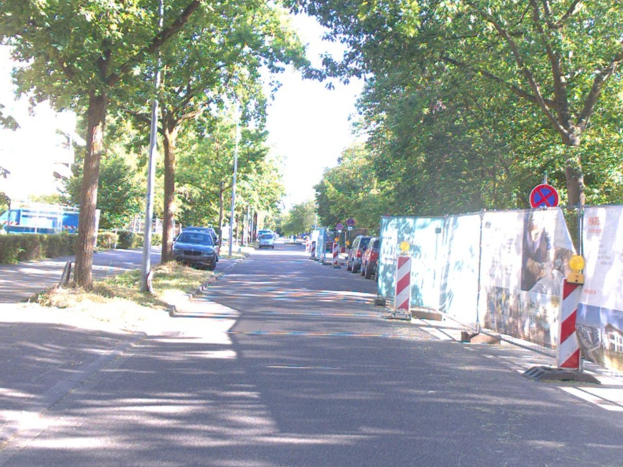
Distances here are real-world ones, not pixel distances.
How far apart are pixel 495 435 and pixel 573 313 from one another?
3.85 metres

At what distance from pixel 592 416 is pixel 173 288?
14.5 m

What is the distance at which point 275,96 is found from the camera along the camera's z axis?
26580 mm

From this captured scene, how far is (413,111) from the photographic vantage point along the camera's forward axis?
31113 mm

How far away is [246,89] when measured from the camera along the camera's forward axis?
30359 mm

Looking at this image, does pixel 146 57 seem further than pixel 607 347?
Yes

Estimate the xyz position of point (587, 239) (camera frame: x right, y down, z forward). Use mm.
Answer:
(3221, 64, 9977)

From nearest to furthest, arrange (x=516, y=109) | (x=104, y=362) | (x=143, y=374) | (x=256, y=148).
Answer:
(x=143, y=374)
(x=104, y=362)
(x=516, y=109)
(x=256, y=148)

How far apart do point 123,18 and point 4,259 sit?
618 inches

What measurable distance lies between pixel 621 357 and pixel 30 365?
6.33 metres

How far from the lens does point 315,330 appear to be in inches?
550

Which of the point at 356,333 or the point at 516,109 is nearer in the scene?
the point at 356,333

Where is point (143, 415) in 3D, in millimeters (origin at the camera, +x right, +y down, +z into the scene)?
(-1438, 1484, 7411)

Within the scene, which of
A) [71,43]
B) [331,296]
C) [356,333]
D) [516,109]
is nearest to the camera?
[356,333]

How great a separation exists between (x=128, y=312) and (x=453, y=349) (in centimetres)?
558

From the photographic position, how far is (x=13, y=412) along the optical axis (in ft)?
23.6

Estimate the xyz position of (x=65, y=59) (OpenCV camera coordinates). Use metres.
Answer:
(-4.27, -2.88, 15.04)

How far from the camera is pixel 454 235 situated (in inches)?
624

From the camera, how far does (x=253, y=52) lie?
86.9 feet

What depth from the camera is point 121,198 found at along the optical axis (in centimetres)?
5111

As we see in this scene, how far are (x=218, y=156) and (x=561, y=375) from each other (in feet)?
157

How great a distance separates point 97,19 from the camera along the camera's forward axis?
574 inches
